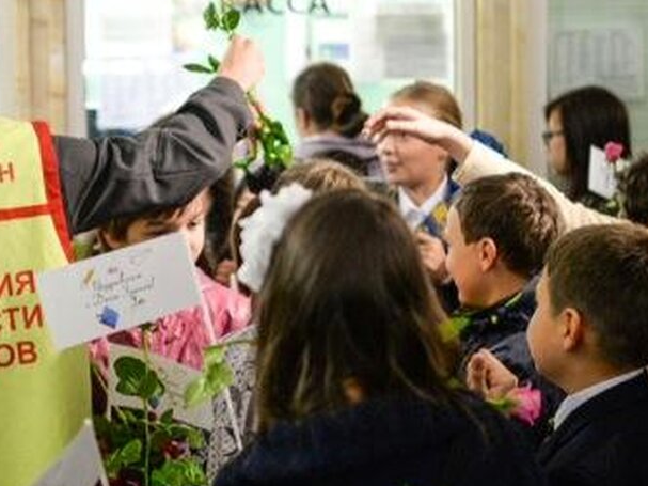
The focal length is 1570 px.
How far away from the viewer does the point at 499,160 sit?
3649mm

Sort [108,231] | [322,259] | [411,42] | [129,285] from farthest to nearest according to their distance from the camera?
1. [411,42]
2. [108,231]
3. [129,285]
4. [322,259]

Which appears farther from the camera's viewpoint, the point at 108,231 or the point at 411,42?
the point at 411,42

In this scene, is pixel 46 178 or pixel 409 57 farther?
pixel 409 57

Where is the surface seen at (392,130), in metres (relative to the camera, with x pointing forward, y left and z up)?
(3.45, -0.15, 0.25)

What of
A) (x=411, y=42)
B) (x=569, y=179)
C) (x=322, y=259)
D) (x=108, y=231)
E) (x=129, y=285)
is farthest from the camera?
(x=411, y=42)

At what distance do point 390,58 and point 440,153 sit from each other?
223 cm

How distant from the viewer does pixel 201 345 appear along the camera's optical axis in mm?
3170

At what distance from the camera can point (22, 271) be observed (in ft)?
8.23

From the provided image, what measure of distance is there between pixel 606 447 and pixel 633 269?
1.00ft

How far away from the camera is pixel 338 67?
6.33 meters

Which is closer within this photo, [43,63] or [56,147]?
[56,147]

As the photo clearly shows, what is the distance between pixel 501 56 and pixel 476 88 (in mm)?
169

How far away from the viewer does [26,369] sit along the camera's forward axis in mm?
2527

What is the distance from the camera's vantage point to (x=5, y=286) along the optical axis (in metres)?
2.50

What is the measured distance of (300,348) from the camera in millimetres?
1920

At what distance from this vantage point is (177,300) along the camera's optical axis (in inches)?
96.8

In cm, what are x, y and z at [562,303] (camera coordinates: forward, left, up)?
(264, -40, -10)

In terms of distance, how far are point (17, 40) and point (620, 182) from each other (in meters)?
2.65

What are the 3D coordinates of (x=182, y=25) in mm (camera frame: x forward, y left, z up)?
(6823, 621, 954)

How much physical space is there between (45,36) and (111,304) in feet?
13.4

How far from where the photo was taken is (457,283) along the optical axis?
10.8 ft

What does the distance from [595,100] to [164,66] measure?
79.9 inches
